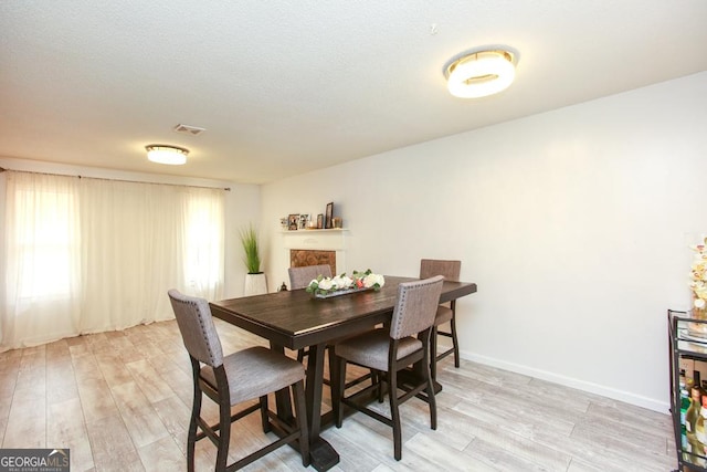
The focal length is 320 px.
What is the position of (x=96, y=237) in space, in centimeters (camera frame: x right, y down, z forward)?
(-347, 1, 431)

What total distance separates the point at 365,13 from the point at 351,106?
1.05 metres

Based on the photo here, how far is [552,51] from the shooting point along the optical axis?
1.76 m

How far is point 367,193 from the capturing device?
13.5 ft

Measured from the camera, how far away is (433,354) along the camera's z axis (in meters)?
2.55

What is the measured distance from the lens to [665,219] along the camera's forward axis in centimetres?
219

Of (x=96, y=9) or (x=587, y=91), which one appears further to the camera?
(x=587, y=91)

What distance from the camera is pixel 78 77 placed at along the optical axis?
1.94 metres

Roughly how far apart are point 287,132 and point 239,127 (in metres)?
0.44

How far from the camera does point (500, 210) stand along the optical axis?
2.95 m

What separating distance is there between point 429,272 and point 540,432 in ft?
4.97

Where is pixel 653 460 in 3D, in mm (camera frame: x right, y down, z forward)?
(1642, 1227, 1746)

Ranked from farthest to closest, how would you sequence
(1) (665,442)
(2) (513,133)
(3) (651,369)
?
(2) (513,133) → (3) (651,369) → (1) (665,442)

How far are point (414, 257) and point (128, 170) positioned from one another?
420 cm

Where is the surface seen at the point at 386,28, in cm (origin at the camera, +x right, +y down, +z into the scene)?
(16, -100, 154)

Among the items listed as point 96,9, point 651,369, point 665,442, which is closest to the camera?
point 96,9

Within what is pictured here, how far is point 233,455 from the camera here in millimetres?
1832

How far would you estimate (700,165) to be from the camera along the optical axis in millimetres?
2076

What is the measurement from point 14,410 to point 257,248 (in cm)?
386

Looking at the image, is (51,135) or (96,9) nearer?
(96,9)

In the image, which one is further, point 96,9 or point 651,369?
point 651,369

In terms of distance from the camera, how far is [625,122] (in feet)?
7.64

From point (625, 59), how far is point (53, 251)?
5.95 m
